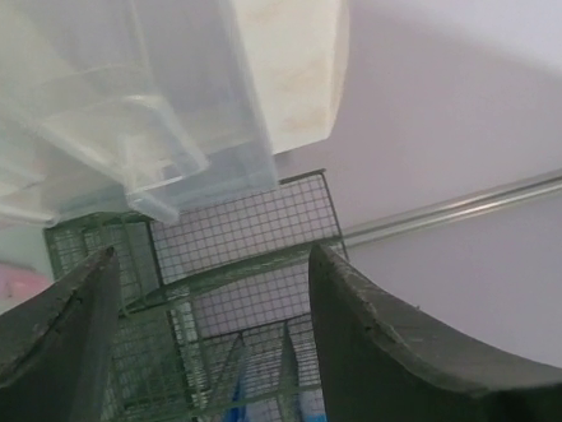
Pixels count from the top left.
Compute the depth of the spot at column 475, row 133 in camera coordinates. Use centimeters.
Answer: 82.2
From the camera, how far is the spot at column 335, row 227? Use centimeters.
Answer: 92.9
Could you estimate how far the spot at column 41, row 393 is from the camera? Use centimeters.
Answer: 7.4
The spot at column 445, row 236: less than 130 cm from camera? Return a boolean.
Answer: True
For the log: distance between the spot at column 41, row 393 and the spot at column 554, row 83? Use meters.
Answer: 0.823
